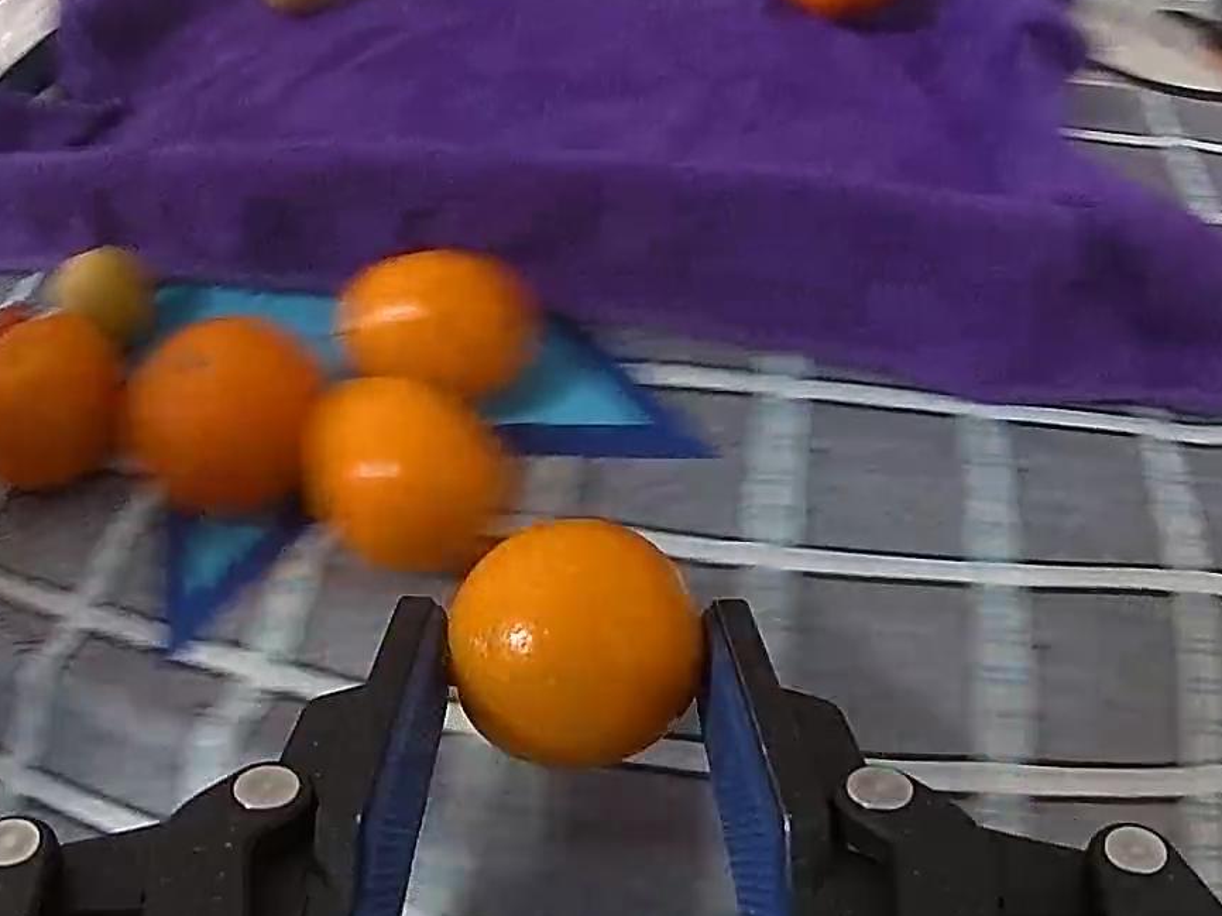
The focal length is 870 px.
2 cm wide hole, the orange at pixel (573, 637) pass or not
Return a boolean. false
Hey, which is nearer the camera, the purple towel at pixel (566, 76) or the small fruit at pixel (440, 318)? I'd say the small fruit.
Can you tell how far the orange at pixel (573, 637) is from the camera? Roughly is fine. 0.10 m.
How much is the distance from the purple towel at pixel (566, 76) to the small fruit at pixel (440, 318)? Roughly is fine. 0.12 m or so.
